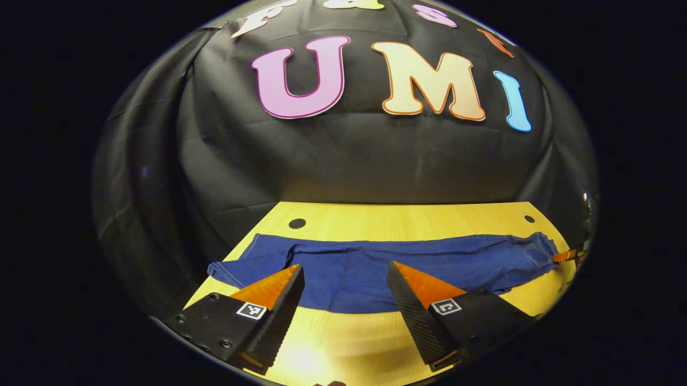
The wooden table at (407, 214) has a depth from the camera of 20.7 inches.
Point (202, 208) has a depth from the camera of 25.4 inches.
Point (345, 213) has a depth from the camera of 22.4 inches.
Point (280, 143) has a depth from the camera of 20.1 inches.
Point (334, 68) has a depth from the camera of 13.4 inches.
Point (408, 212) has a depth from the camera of 21.2 inches.
